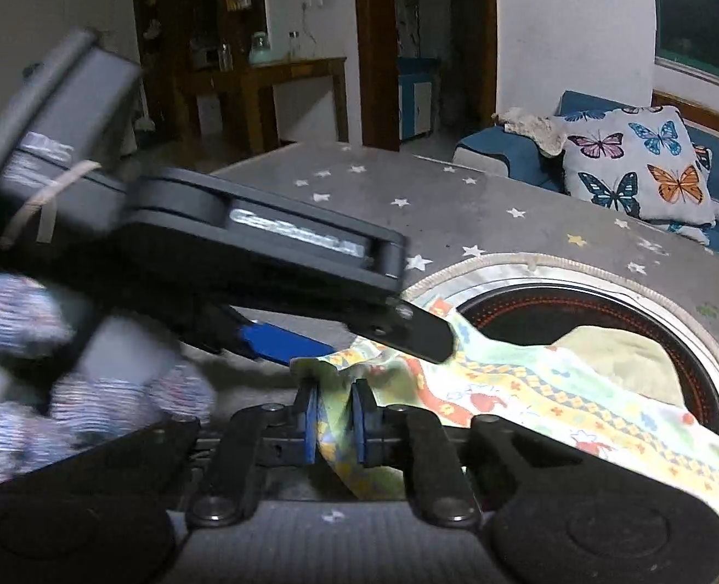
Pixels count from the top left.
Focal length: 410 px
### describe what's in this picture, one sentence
A gripper holds a colourful printed cloth over a grey star-patterned surface, with another black gripper device at the left and a blue sofa and wooden table in the room behind.

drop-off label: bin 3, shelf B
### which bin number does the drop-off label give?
The label says bin 3.

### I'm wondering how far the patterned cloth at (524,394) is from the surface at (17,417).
The 3D distance between the surface at (17,417) and the patterned cloth at (524,394) comes to 22.1 cm.

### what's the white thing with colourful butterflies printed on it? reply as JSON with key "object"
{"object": "pillow"}

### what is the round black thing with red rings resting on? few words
on the grey star-patterned surface

